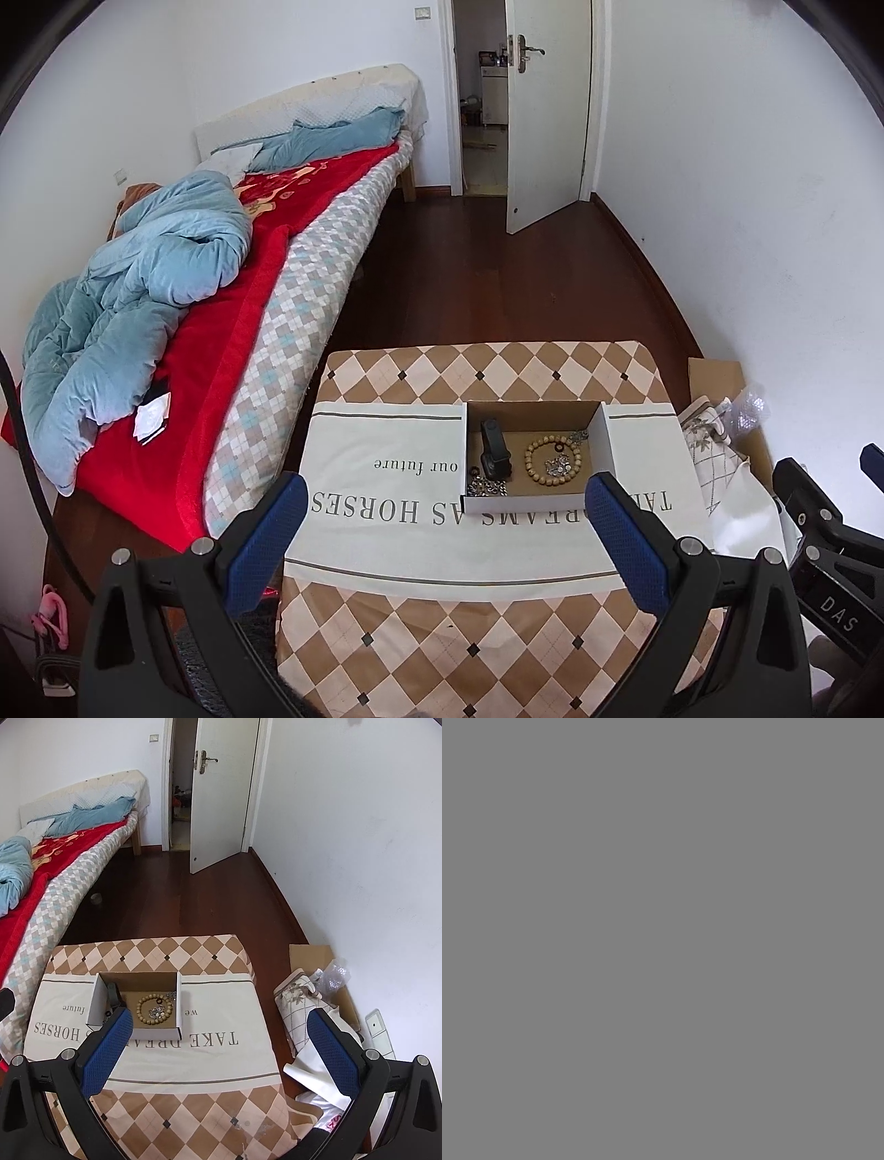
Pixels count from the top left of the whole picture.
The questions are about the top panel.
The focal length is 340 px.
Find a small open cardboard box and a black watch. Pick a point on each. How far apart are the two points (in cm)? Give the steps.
Small open cardboard box: pixel (608, 440), depth ≈ 36.7 cm
Black watch: pixel (493, 450), depth ≈ 39.0 cm
Offset across the image ≈ 13.6 cm
Depth offset = 39.0 - 36.7 = 2.3 cm
Total distance = √(offset across the image² + depth offset²) = √(13.6² + 2.3²) = 13.8 cm
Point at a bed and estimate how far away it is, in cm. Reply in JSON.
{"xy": [265, 309], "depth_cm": 61.5}
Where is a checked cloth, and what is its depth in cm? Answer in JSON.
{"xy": [387, 530], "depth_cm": 38.1}
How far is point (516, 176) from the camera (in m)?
1.405
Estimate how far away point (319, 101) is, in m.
1.395
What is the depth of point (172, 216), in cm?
59.5
